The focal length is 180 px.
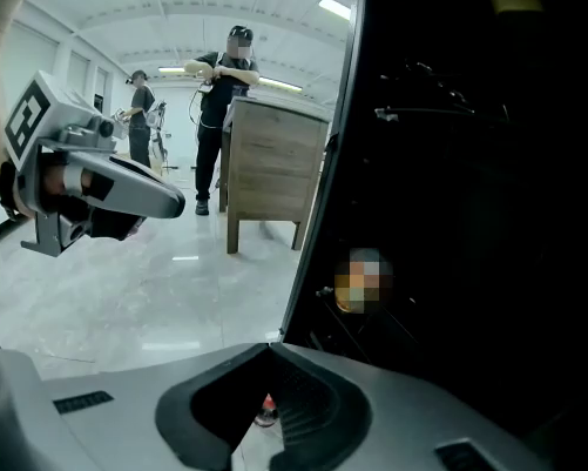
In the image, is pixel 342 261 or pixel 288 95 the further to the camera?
pixel 288 95

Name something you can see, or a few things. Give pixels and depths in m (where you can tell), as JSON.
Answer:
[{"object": "bottle", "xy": [267, 406]}, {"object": "wooden cabinet", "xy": [275, 169], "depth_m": 0.838}]

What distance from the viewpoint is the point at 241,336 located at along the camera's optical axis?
0.487 metres

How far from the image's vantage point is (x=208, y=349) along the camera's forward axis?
417mm

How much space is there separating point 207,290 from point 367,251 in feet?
2.027

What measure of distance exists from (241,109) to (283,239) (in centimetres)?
82.2

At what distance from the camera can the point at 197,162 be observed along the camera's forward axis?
131.9 cm

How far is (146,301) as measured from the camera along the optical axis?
1.631 feet

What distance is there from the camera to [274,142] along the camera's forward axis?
779 millimetres

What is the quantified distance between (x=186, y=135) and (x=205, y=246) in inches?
208.92

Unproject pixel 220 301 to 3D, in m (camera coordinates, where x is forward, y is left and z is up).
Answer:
(0.602, 0.280, -0.248)

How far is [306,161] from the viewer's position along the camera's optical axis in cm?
88.1

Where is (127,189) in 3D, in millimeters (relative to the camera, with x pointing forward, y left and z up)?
(101, 126, 39)

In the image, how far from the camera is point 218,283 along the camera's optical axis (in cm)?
69.0

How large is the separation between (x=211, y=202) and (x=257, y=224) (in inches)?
30.69

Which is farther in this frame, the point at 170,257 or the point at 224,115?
the point at 224,115

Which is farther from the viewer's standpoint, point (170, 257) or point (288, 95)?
point (288, 95)

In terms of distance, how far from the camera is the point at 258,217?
91.7 cm
